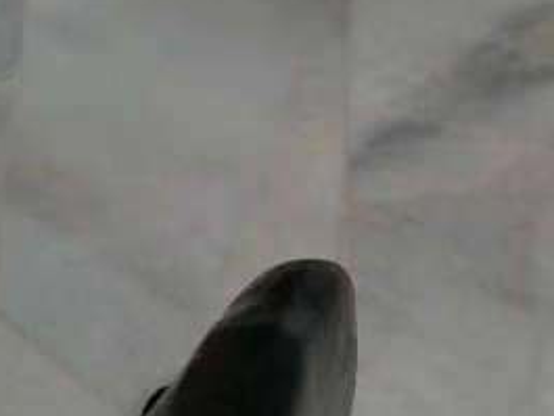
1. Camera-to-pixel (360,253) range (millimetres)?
716 mm.
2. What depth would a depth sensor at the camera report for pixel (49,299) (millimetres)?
Its depth is about 797 mm.
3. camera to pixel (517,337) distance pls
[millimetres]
657 mm.
